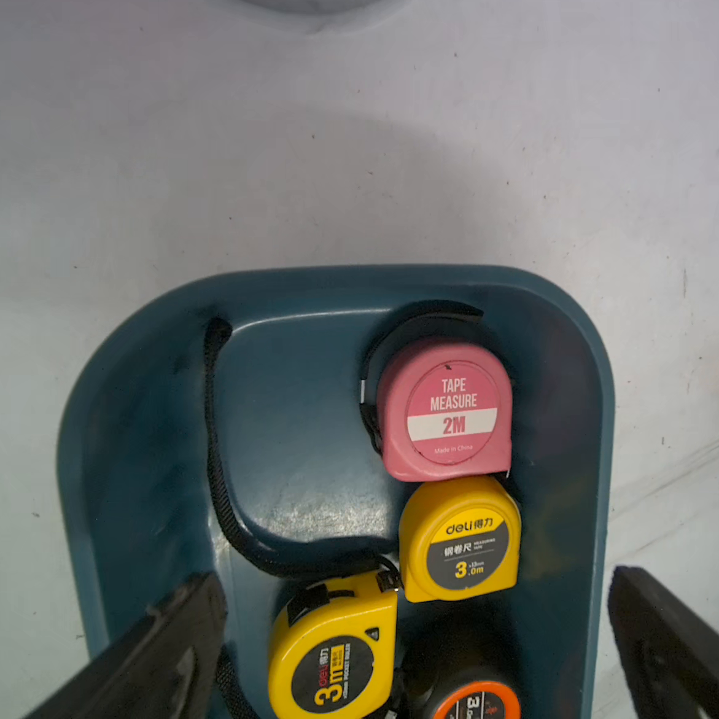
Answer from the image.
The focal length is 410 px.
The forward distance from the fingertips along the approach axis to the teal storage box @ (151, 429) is 0.048 m.
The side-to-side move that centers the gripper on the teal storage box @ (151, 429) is 0.081 m to the left.
